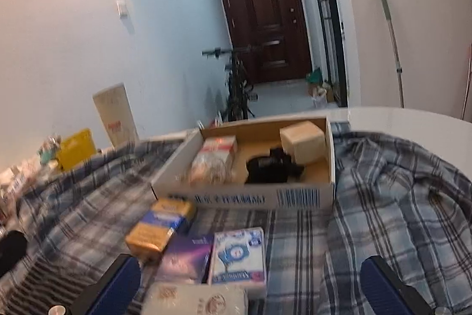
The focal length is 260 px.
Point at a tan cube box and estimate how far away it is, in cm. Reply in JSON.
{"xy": [302, 140], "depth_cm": 35.7}
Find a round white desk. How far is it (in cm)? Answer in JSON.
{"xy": [461, 140], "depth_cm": 36.9}
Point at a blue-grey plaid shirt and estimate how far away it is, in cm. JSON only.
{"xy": [398, 220], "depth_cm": 24.0}
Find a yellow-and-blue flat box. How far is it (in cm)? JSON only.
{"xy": [161, 229], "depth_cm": 28.3}
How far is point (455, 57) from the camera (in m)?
1.168
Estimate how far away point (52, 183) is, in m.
0.391
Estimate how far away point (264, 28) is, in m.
3.580
